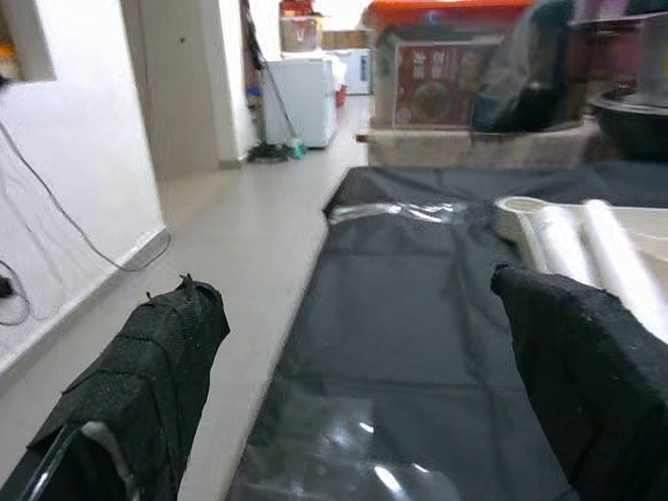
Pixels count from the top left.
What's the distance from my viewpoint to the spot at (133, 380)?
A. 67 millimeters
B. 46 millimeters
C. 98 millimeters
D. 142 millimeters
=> A
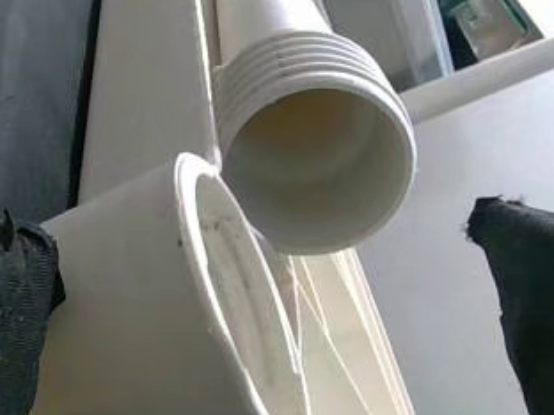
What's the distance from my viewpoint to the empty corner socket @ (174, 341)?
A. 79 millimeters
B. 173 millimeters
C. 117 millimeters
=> C
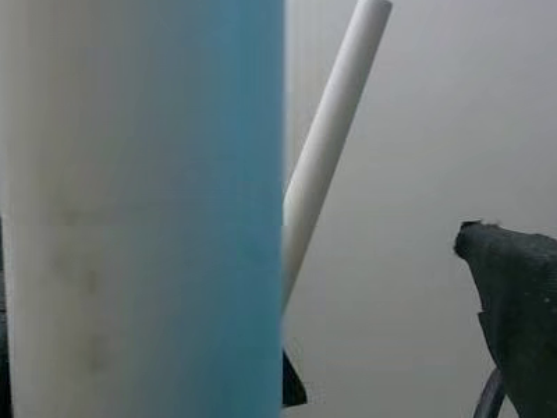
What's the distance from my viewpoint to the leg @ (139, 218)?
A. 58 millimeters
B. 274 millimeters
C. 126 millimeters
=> A
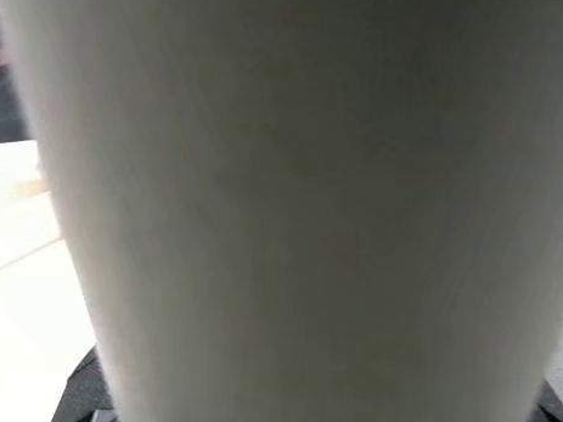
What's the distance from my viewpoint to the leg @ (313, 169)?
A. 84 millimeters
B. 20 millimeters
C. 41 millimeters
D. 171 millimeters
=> C
